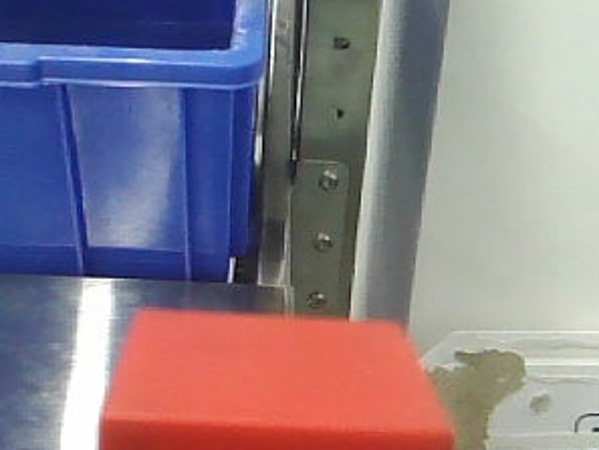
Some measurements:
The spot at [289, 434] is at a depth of 8.7 cm.
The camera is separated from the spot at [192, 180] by 54.9 cm.
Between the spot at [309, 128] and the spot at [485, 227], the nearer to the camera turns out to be the spot at [309, 128].
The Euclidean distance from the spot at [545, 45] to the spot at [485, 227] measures 14.7 cm.
